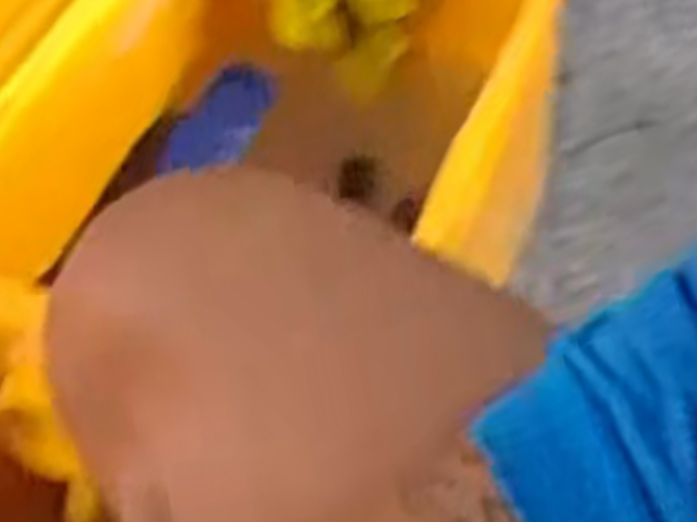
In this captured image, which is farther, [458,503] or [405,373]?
[405,373]

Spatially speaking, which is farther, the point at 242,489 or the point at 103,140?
the point at 103,140

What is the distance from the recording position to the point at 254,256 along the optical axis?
47.4 cm

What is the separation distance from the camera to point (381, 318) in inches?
18.80

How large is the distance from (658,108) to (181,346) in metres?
0.687

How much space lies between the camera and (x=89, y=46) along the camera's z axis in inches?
32.84

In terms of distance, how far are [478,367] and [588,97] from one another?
0.634 meters

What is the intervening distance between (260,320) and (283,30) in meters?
0.464

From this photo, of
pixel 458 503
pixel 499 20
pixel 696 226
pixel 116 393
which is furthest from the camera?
pixel 696 226

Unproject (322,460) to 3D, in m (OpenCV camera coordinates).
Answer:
(-0.008, 0.061, 0.460)

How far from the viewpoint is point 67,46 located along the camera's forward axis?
82.5cm

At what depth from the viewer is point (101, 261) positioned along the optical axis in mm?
466

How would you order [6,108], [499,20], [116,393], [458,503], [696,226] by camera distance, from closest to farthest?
[458,503] < [116,393] < [6,108] < [499,20] < [696,226]

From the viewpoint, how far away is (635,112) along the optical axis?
3.499 ft

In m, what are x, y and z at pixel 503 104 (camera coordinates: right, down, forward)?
(0.082, -0.082, 0.779)

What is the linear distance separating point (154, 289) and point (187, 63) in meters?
0.477

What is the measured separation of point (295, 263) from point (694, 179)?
0.610 meters

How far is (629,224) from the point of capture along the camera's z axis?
1.014 m

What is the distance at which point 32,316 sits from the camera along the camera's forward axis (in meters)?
0.660

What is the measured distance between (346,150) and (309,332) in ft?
1.437

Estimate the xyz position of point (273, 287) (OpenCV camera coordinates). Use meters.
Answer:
(-0.024, 0.008, 0.473)

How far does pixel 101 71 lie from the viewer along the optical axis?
0.859m
